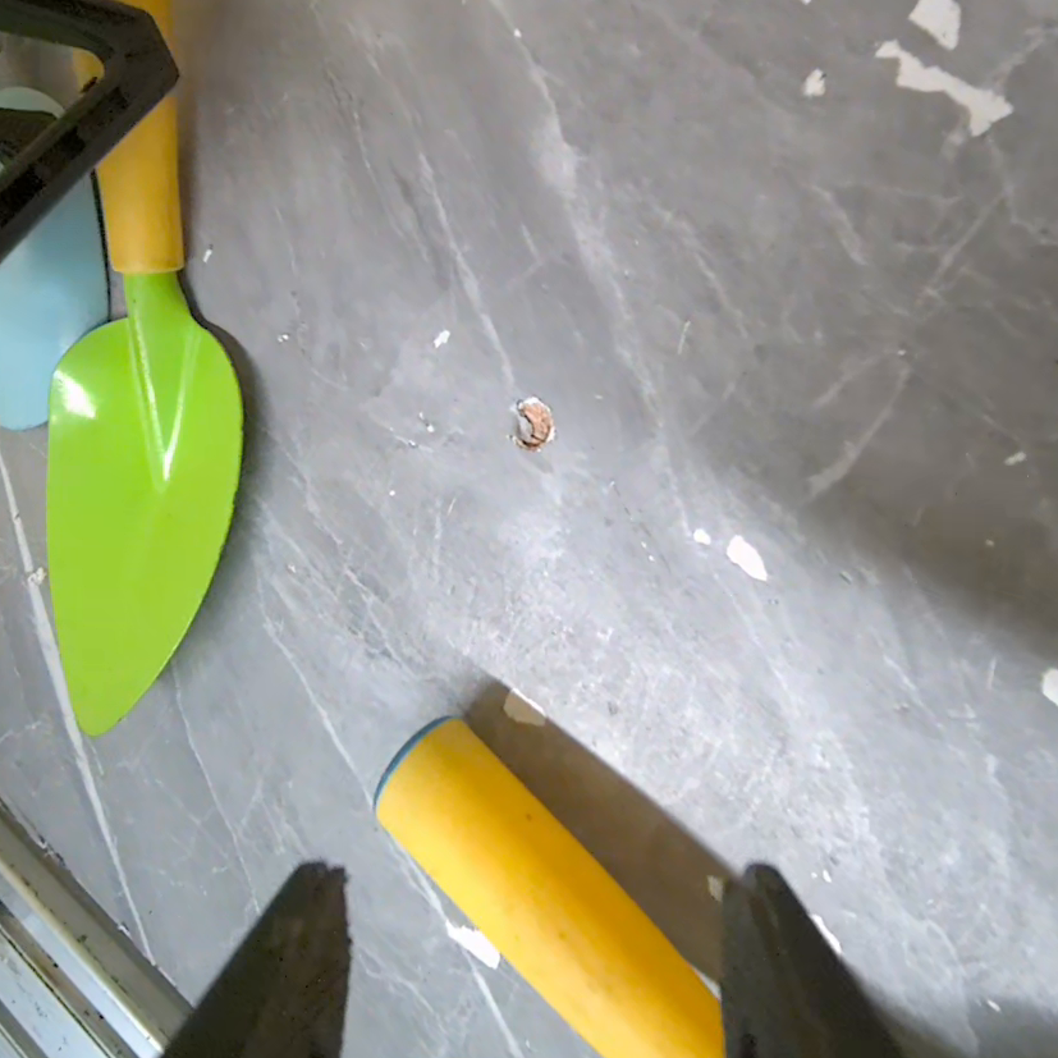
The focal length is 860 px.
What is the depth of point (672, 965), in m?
0.159
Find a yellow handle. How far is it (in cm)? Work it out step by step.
Pixel: (513, 870)
Opposite edges: (539, 990), (633, 902)
Span in pixels = √((633 − 539)² + (990 − 902)²) = 129 px
Physical span ≈ 2.3 cm
Distance = focal length × physical span / span in pixels = 860 × 2.3 / 129 = 15.3 cm
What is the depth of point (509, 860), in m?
0.166
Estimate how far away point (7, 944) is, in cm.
27.5
